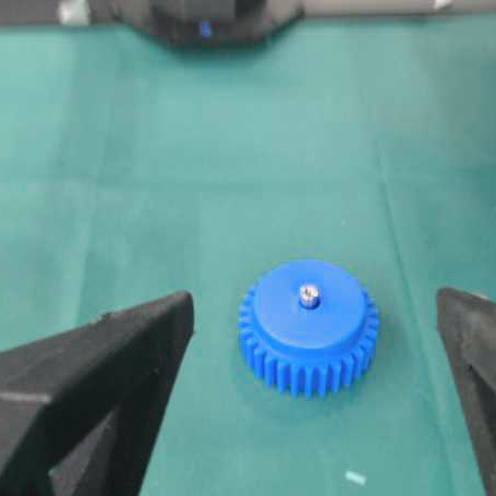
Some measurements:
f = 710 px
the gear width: 0.088 meters.
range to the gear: 0.433 meters.
